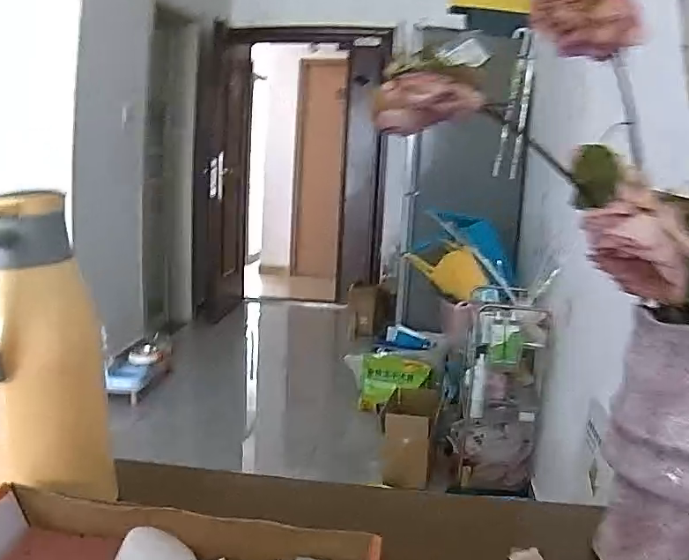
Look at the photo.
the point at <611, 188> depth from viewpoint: 0.43 m
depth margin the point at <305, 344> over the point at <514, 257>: 1.03 m
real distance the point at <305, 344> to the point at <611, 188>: 3.70 m
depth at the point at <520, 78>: 2.89 m
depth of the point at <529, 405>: 2.12 m
